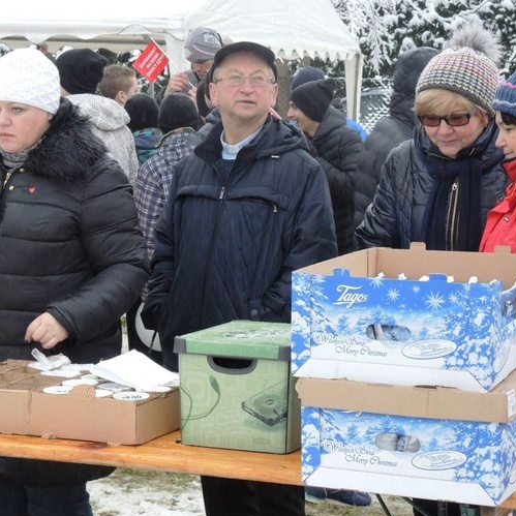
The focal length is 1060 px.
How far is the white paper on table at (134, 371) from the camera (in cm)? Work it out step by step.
Edges: (105, 360), (177, 385)
Actual size ≈ 19.7 cm
Size in pixels = √((177 - 105)² + (385 - 360)²) = 76 px
Depth = focal length × actual size / size in pixels = 1060 × 19.7 / 76 = 274.8 cm
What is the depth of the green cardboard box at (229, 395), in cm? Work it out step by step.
Edges: (236, 320), (236, 450)
Actual size ≈ 30.7 cm
Size in pixels = 450 - 320 = 130 px
Depth = focal length × actual size / size in pixels = 1060 × 30.7 / 130 = 250.3 cm
